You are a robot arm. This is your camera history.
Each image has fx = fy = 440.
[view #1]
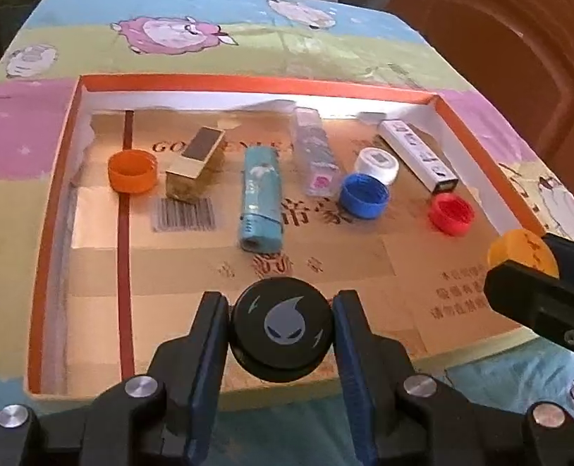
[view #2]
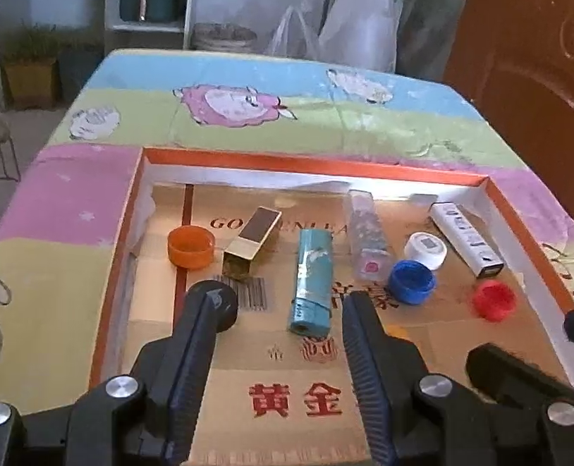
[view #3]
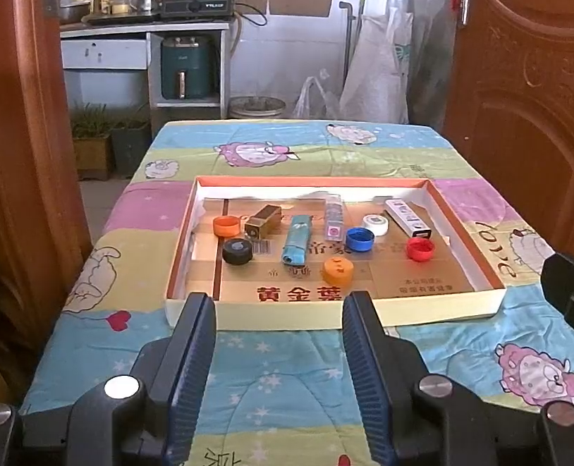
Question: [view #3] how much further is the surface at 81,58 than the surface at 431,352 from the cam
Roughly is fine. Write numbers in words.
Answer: One hundred twenty-nine centimetres.

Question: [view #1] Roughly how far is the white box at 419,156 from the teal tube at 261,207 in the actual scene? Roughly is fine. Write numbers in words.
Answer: Fifteen centimetres.

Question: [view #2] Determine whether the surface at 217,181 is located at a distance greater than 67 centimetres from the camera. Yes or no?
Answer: No.

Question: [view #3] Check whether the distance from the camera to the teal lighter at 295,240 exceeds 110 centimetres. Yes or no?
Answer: No.

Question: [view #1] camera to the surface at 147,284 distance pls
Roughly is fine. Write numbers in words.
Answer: Twenty-one centimetres.

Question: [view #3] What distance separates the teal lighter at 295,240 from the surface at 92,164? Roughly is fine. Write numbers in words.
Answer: One hundred eighty centimetres.

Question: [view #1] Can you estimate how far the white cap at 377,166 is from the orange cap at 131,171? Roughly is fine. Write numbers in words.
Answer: Sixteen centimetres.

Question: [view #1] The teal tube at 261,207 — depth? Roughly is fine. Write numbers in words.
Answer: Twenty-four centimetres.

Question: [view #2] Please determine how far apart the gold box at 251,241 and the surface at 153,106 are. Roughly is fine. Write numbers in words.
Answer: Twenty-five centimetres.

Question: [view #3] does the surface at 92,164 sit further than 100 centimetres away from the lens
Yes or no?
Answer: Yes.

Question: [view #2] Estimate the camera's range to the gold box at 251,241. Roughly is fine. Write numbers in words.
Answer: Twenty-six centimetres.

